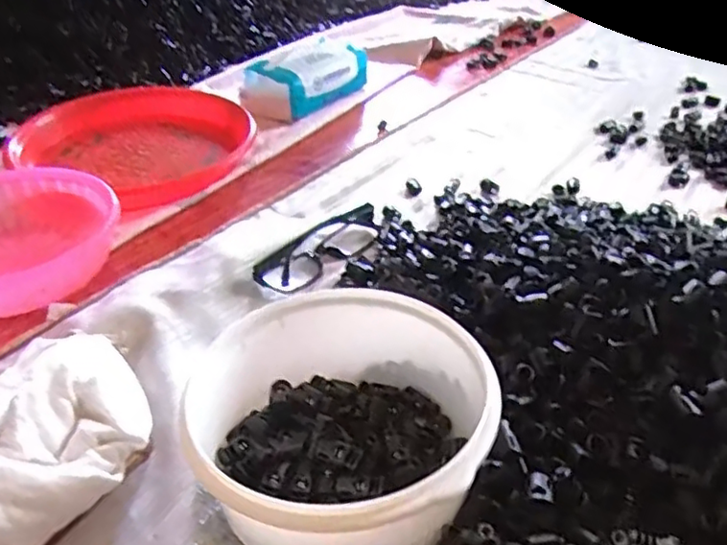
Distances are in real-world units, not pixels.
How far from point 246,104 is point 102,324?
0.415 meters

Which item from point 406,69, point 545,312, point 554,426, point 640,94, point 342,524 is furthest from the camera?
point 406,69

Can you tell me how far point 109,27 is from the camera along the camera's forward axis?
0.950 meters

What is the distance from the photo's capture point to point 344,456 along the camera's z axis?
0.350 meters

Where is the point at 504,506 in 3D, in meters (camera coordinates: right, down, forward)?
(0.072, 0.118, 0.323)

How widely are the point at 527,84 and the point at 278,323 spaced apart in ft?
2.089

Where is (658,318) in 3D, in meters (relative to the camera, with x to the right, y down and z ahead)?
(0.167, 0.026, 0.362)

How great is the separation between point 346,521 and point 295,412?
0.404ft

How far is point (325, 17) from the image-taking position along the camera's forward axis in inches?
45.53

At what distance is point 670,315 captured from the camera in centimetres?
36.4

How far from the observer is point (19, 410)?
34.6 cm

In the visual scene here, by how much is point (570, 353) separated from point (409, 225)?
27.0cm

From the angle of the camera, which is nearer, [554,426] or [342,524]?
[342,524]

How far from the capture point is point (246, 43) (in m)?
1.049

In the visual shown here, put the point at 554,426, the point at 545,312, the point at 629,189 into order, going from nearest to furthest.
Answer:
the point at 554,426 < the point at 545,312 < the point at 629,189

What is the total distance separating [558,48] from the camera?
1024 mm

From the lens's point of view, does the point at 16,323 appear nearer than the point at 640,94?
Yes

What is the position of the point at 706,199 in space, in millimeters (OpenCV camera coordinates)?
(343, -73, 639)

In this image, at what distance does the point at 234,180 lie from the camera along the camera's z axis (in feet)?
2.305

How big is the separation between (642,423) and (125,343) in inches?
13.47

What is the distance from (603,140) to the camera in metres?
0.749

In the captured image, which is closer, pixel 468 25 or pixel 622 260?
pixel 622 260

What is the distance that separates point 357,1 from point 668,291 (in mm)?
1006
